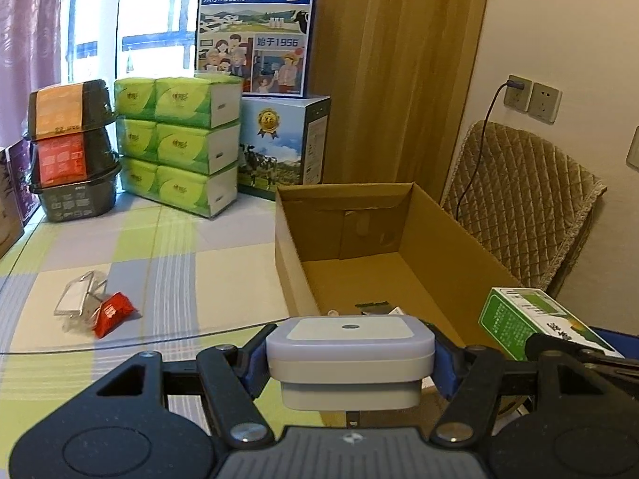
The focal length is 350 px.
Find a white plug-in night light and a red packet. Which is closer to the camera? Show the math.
White plug-in night light: at (350, 361), depth ≈ 11.2 cm
Red packet: at (114, 314), depth ≈ 36.3 cm
Comparison: 11.2 < 36.3
Closer: white plug-in night light
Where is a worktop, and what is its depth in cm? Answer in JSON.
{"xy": [208, 276], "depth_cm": 48.2}
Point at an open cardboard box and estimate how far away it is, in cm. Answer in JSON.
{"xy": [472, 248], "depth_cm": 41.2}
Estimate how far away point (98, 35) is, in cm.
106.2
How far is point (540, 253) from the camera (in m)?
0.722
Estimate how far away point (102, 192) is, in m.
0.538
